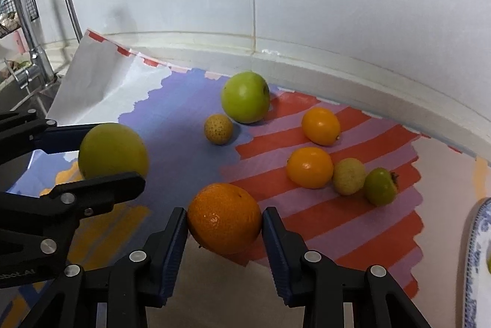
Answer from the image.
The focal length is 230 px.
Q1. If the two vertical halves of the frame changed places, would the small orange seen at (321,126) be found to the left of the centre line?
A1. yes

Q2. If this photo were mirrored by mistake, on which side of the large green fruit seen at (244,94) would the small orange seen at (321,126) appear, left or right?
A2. left

